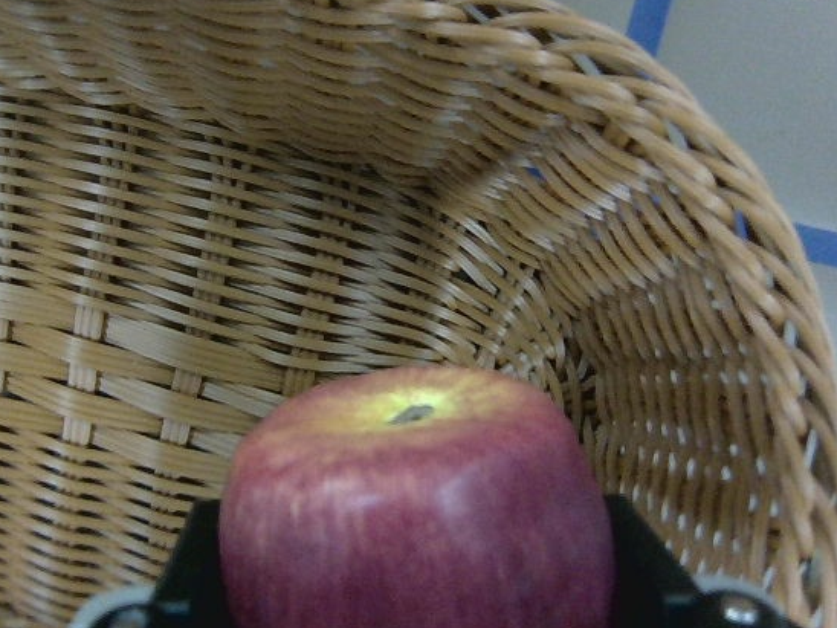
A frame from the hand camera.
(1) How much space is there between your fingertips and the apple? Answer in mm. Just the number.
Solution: 50
